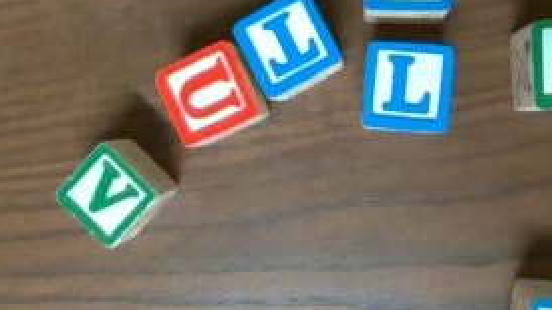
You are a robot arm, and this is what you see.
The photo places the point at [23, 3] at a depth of 27.5 cm.
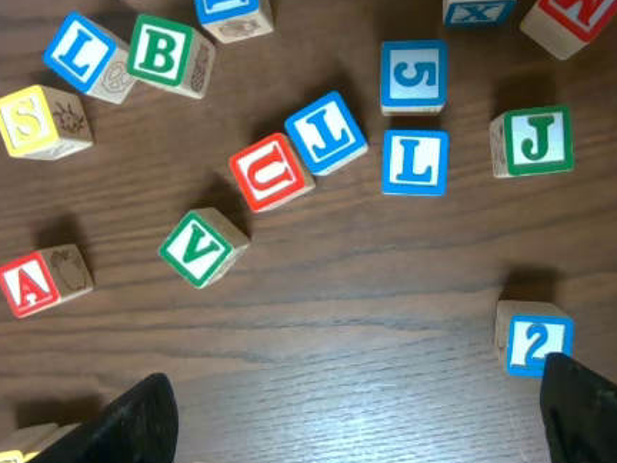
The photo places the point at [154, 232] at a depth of 27.4 cm.
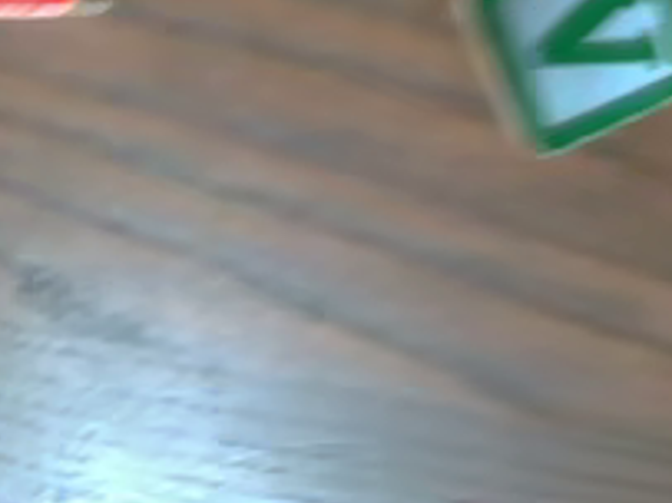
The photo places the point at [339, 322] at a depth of 21.2 cm.
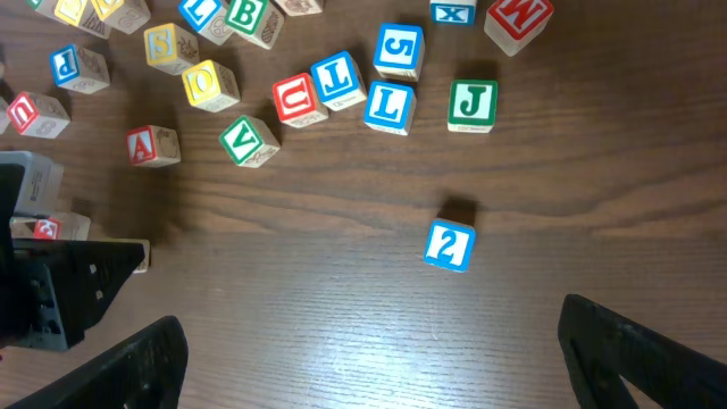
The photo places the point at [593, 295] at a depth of 25.6 cm.
